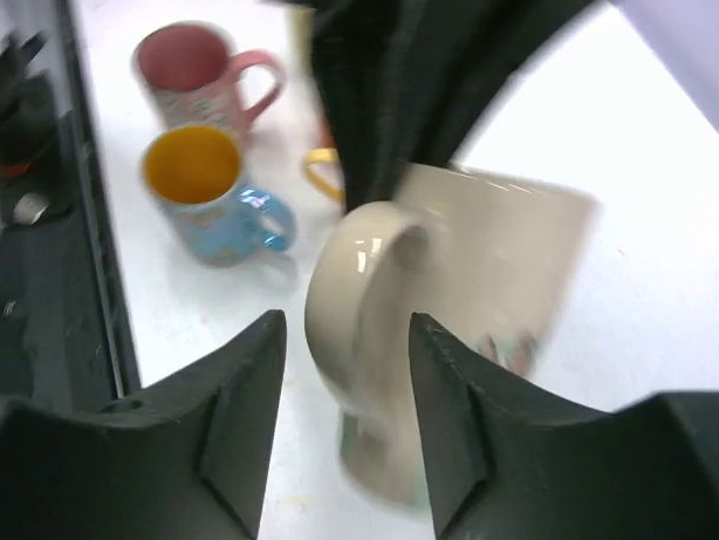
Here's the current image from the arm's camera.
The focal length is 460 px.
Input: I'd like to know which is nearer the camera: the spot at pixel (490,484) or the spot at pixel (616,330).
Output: the spot at pixel (490,484)
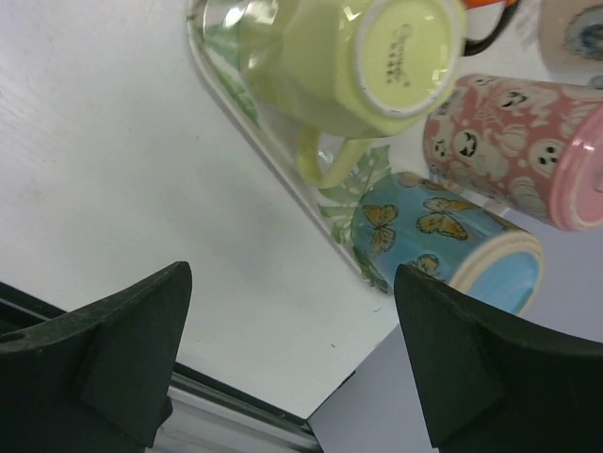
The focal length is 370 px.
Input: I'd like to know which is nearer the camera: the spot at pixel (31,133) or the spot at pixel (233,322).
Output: the spot at pixel (31,133)
